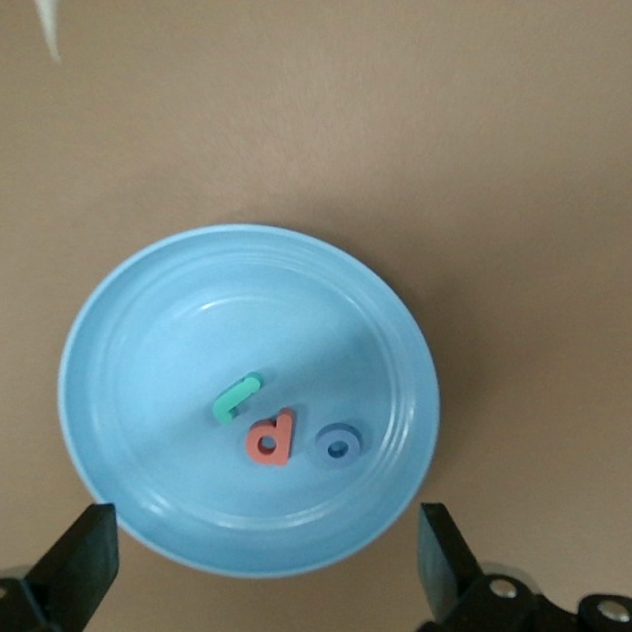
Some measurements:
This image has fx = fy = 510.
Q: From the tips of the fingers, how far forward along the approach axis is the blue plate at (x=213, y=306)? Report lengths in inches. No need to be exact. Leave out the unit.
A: 4
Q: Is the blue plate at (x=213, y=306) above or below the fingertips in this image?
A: above
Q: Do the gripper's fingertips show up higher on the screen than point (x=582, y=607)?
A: yes
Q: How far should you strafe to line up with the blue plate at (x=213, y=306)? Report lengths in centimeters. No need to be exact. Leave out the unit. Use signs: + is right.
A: -4
